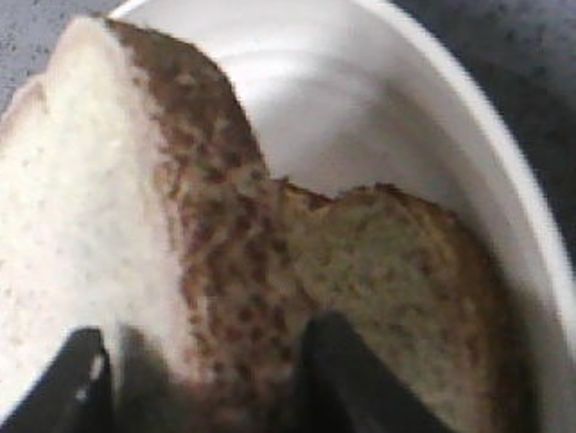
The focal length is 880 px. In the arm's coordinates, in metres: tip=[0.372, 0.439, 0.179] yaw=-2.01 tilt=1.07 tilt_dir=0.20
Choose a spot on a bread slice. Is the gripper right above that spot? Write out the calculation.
Bread slice: pixel (117, 203)
Where the gripper would land: (463, 420)
Error right in the picture: about 0.004 m
Error up in the picture: about 0.020 m
Picture right, in the arm's axes = (cos(yaw), sin(yaw)) = (cos(-2.01), sin(-2.01)) = (-0.425, -0.905)
Picture up, in the arm's axes = (-sin(yaw), cos(yaw)) = (0.905, -0.425)
Move = error right * picture right + error up * picture up = 0.004 * (-0.425, -0.905) + 0.020 * (0.905, -0.425) = (0.016, -0.012) m
Goal = tip + move = (0.372, 0.439) + (0.016, -0.012) = (0.388, 0.427) m
Length of the move = sqrt(0.016^2 + (-0.012)^2) = 0.02000 m
Lined up (within 0.02 m)? 0.02000 >= 0.02, so no
